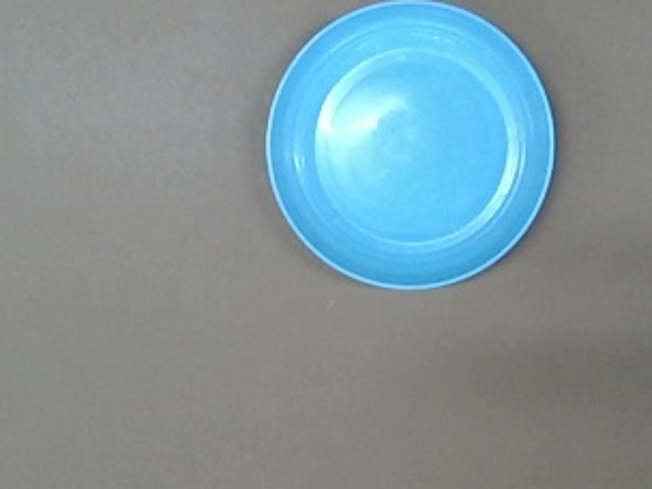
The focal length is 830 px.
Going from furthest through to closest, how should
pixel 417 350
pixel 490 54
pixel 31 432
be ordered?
1. pixel 31 432
2. pixel 417 350
3. pixel 490 54

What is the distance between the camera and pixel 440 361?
2.001 ft

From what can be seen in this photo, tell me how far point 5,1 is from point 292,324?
1.025ft

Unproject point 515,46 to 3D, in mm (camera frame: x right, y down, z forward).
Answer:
(130, -135, 559)

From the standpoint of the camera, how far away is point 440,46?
0.578 meters

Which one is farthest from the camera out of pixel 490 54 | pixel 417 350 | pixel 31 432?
pixel 31 432

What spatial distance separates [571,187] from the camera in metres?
0.586

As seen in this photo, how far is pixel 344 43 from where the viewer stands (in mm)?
580

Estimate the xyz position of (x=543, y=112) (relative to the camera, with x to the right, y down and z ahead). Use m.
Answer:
(0.151, -0.091, 0.564)

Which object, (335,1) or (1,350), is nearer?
(335,1)

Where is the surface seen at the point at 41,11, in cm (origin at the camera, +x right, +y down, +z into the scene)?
(-20.3, -16.8, 61.7)

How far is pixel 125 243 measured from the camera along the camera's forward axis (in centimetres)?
62.7

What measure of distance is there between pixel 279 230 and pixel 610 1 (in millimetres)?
286

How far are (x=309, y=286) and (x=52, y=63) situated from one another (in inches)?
9.70

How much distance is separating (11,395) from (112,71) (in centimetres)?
25.6

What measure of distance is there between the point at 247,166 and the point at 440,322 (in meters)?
0.181

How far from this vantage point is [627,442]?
23.62 inches

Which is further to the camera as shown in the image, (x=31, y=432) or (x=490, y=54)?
(x=31, y=432)

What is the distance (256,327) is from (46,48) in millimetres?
253

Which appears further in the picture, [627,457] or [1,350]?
[1,350]

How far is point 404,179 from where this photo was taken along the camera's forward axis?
1.945ft

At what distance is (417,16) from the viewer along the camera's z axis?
1.865ft

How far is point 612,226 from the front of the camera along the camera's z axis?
1.921 feet
